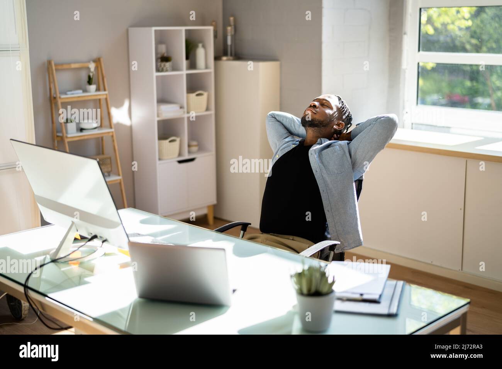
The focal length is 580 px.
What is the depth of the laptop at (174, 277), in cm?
169.5
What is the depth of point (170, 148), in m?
4.52
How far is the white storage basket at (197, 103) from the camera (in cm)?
462.9
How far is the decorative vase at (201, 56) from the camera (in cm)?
460.2
